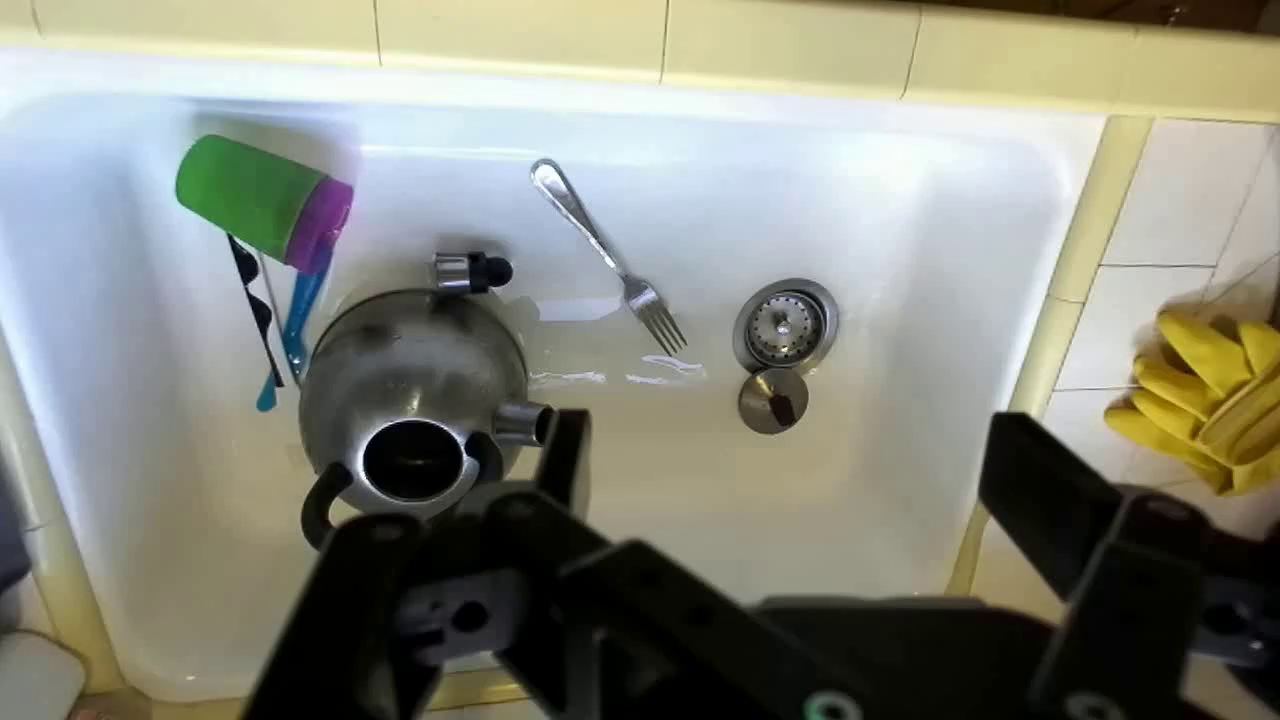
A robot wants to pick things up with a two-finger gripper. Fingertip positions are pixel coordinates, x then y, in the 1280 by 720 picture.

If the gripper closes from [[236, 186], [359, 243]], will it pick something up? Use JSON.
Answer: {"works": false, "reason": "finger_hits_object"}

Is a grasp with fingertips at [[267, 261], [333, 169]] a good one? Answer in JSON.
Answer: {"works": true}

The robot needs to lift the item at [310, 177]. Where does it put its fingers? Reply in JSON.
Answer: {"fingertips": [[247, 248], [296, 153]]}

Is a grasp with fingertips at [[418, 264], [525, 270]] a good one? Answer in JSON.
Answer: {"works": true}

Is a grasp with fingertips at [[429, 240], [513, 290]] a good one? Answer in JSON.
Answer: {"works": true}

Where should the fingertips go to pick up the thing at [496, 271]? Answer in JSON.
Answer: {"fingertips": [[426, 246], [515, 287]]}

